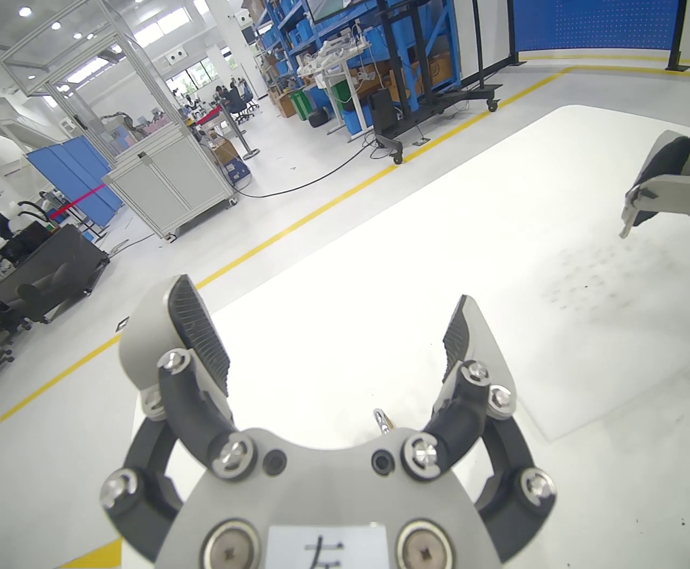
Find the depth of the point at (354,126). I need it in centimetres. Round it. Depth: 300 centimetres.
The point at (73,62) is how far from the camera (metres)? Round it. 1.84 metres.
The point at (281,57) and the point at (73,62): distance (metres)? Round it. I'd say 5.08 metres.
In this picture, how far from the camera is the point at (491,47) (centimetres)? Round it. It's about 249 centimetres away.
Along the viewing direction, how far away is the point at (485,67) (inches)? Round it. I'd say 102 inches.
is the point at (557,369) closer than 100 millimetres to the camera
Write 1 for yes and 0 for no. 0
